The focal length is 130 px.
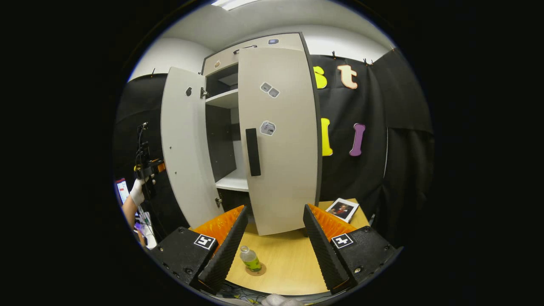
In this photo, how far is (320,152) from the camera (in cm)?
42.0

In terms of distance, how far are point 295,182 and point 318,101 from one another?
0.331m

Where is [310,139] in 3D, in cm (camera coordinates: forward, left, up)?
(40.8, -12.5, 9.0)

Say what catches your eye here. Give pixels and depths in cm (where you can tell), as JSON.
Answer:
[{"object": "pale cabinet", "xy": [250, 44]}, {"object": "round coaster", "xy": [262, 270]}, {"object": "wooden table", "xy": [293, 263]}, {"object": "black handle", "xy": [253, 152], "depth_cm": 37.0}]

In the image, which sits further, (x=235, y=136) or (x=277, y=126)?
(x=235, y=136)

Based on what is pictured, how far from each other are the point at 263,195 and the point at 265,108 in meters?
0.324

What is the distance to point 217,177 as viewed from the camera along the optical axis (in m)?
0.642

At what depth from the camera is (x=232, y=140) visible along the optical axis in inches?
30.12

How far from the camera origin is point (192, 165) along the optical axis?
479mm

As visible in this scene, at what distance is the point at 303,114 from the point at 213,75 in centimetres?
53.2

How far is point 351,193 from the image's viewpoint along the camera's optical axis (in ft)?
3.228

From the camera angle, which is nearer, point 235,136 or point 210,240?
point 210,240

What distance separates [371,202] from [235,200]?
1.259m

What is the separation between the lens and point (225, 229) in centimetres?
9.5

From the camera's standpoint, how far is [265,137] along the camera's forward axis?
15.02 inches

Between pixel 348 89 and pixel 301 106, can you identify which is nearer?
pixel 301 106

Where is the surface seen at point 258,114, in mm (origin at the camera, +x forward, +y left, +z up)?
(358, 42, 163)

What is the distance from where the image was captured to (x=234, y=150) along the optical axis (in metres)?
0.790
